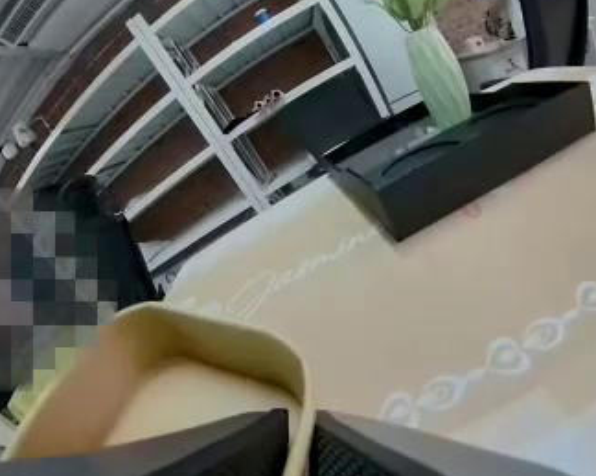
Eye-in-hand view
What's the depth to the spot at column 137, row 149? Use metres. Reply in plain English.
The spot at column 137, row 149 appears at a camera distance of 2.2 metres.
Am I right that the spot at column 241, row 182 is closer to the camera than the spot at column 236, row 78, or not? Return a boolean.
true
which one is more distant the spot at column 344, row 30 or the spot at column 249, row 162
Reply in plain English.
Of the two, the spot at column 344, row 30 and the spot at column 249, row 162, the farther is the spot at column 249, row 162.
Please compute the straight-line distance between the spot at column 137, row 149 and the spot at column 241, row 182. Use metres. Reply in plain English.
The distance separating the spot at column 137, row 149 and the spot at column 241, row 182 is roughly 1.2 metres.
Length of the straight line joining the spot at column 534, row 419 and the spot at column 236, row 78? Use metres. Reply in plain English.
The distance of the spot at column 534, row 419 from the spot at column 236, row 78 is about 2.5 metres.
